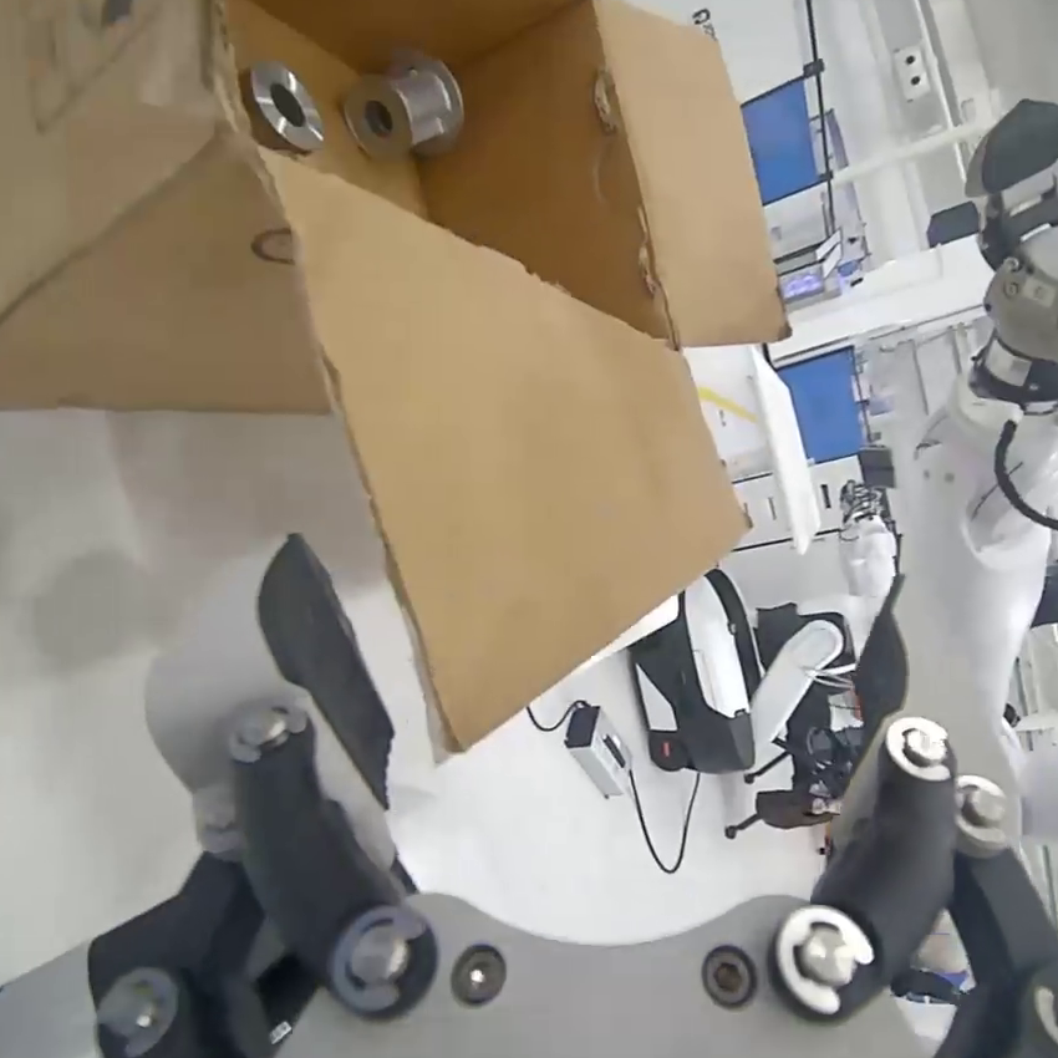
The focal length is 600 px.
How wide should I open the fingers to get around the metal cylinder at (406, 111)?
About 2.8 inches.

Which sits further from the lens, the metal cylinder at (406, 111) or the box?
The metal cylinder.

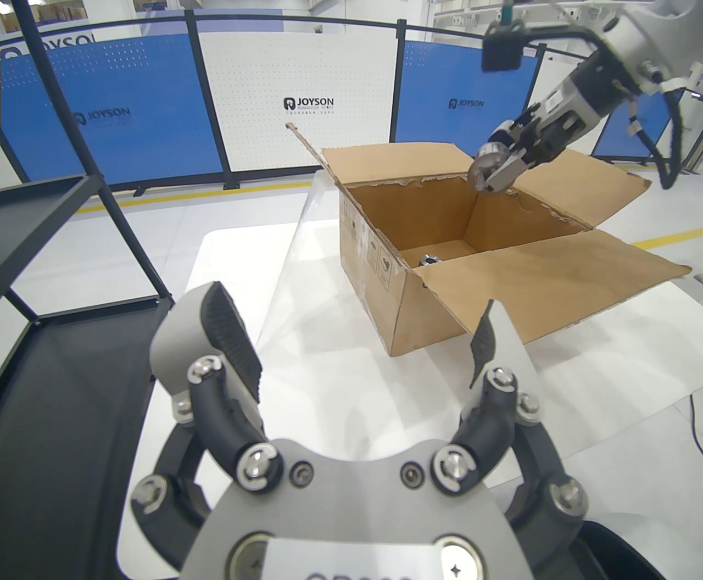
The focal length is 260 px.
Which sits further from the lens, the white perforated board at (252, 71) or the box at (528, 246)?
The white perforated board.

